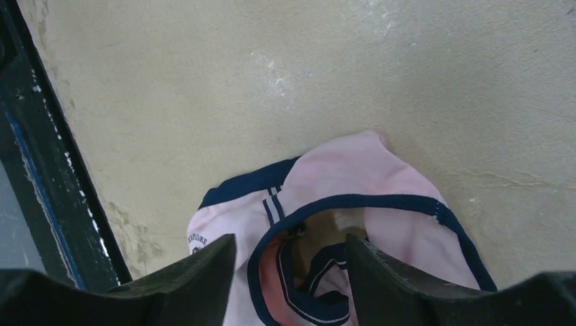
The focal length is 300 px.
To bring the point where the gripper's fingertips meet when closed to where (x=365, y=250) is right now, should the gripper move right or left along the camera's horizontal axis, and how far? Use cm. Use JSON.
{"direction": "right", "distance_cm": 2.9}

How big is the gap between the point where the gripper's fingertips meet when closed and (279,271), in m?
0.022

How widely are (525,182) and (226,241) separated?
14.4 cm

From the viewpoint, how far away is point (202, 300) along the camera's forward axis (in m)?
0.088

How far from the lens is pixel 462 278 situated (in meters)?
0.134

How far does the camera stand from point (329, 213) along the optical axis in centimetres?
18.5

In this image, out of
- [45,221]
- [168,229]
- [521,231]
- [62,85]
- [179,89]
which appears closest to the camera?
[521,231]

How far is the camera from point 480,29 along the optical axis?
0.454ft

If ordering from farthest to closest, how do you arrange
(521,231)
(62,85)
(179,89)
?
(62,85) > (179,89) > (521,231)

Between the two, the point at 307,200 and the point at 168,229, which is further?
the point at 168,229

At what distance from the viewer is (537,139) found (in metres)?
0.137

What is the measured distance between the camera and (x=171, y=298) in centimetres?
6.6

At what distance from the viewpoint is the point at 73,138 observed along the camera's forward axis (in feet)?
0.925

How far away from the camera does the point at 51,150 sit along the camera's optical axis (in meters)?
0.292

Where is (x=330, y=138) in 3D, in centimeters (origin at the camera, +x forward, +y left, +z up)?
(17.8, -2.2, 1.7)

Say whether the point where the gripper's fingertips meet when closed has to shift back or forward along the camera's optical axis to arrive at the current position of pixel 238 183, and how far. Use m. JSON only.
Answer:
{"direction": "forward", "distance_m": 0.056}

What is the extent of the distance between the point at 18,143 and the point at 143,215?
0.178 meters

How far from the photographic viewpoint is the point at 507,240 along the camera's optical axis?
0.149 meters

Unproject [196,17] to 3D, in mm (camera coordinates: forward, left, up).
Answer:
(201, 66, 103)

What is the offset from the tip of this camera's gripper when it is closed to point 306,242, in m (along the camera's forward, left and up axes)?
(0.047, -0.011, -0.014)

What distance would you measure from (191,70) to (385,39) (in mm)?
133

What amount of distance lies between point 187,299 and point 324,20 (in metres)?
0.155

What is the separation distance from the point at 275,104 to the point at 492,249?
0.147 metres

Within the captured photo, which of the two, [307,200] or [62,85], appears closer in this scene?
[307,200]

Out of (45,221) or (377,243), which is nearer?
(377,243)

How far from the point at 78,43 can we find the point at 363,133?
26.0 cm

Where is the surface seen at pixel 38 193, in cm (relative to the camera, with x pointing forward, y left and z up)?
(30.7, 26.9, -2.9)
